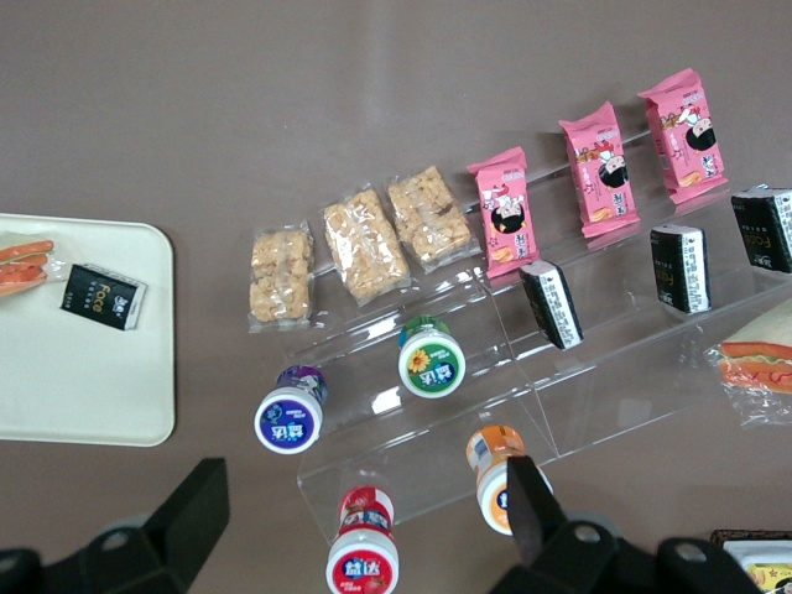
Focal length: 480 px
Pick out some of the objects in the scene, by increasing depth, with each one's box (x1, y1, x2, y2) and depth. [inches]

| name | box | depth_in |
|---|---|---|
| wrapped sandwich | [718, 299, 792, 394] | 15.1 |
| pink snack package | [639, 68, 728, 204] | 18.1 |
| pink snack package | [559, 101, 640, 238] | 18.2 |
| pink snack package | [467, 147, 538, 278] | 18.4 |
| wrapped sandwich | [0, 231, 54, 297] | 19.9 |
| white tray | [0, 214, 174, 447] | 21.9 |

